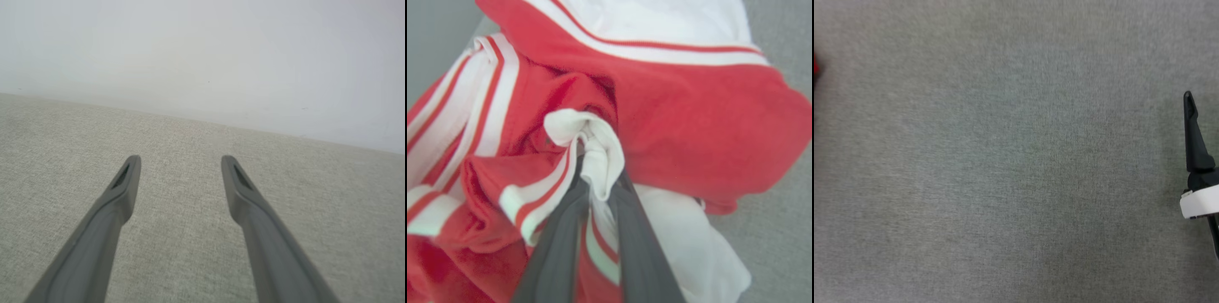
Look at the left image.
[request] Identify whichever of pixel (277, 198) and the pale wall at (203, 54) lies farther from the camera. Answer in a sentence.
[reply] Looking at pixel (277, 198) and the pale wall at (203, 54), the one further back is the pale wall at (203, 54).
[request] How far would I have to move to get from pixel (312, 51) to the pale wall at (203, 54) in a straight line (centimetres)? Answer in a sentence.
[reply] A string stretched from pixel (312, 51) to the pale wall at (203, 54) would measure 19.3 cm.
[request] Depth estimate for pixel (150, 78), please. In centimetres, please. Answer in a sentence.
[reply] Pixel (150, 78) appears at a camera distance of 45.1 cm.
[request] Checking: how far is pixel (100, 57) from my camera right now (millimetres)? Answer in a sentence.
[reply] Looking through the camera, pixel (100, 57) is about 438 mm away.
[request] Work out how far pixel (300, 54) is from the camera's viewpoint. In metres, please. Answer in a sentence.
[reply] Measured from the camera, pixel (300, 54) is 0.386 m away.
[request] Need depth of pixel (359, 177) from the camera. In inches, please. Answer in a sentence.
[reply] Pixel (359, 177) sits 9.5 in from the camera.
